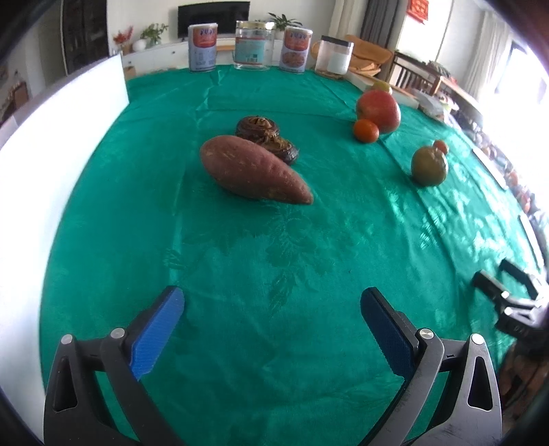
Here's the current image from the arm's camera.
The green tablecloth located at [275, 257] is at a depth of 13.6cm.
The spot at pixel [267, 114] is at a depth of 24.8cm.
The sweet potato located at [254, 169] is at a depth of 13.5cm.
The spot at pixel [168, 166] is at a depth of 17.3cm.
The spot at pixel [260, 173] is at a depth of 13.6cm.
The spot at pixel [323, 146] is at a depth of 21.7cm.
